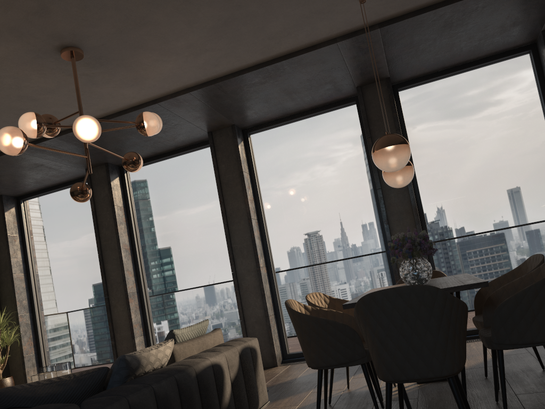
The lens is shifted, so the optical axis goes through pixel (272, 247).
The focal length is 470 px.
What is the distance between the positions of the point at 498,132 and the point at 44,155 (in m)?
5.30

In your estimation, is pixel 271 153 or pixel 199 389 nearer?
pixel 199 389

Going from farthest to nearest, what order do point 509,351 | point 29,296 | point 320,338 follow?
point 29,296
point 509,351
point 320,338

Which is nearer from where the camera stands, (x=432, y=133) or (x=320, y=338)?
(x=320, y=338)

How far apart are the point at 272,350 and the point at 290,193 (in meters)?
1.95

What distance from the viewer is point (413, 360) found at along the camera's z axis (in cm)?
216

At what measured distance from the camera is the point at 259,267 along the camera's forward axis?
5708mm

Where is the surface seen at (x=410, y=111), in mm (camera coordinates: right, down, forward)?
(1599, -1587, 5464)

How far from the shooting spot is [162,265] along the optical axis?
21.2 ft

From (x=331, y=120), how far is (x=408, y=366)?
415 centimetres

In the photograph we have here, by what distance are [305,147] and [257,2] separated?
8.02 feet

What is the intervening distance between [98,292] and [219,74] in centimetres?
378

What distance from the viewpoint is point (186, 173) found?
637 centimetres

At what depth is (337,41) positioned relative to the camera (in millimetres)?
4263

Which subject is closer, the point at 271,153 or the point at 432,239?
the point at 432,239

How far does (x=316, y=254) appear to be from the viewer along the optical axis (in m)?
5.78

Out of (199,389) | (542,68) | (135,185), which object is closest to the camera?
(199,389)

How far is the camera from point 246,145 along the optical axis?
19.9 feet

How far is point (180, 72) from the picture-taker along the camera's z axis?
440cm

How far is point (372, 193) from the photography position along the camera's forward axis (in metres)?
5.58

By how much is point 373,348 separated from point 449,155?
12.2ft

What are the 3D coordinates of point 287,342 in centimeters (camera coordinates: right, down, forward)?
(19, 119, 587)

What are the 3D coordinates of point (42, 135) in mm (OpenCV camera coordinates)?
(-1715, -840, 3510)
